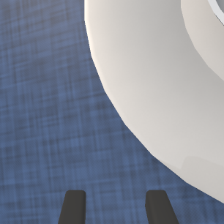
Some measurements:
### is point column 61, row 28 more distant from the lens than point column 121, row 72
yes

### Now find how far point column 61, row 28 is from point column 121, row 72.
6.1 centimetres

### Tell me the distance between point column 148, row 36 and point column 121, row 7.
2.3 centimetres

